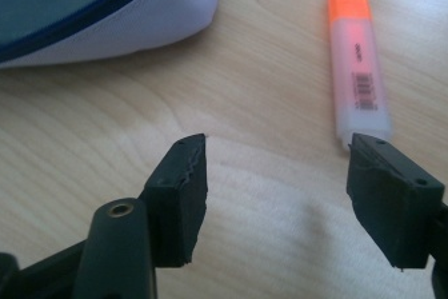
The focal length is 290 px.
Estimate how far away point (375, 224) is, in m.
0.082
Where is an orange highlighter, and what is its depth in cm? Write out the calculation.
Pixel: (360, 95)
Endpoints: (332, 65), (376, 57)
Apparent size = sqrt((376 - 332)^2 + (65 - 57)^2) = 45 px
True size ≈ 2.3 cm
Distance from the camera = focal length * true size / apparent size = 290 * 2.3 / 45 = 14.8 cm
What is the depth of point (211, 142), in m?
0.148
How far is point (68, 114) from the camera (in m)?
0.155
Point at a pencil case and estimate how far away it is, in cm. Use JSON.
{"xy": [71, 20], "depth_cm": 12.7}
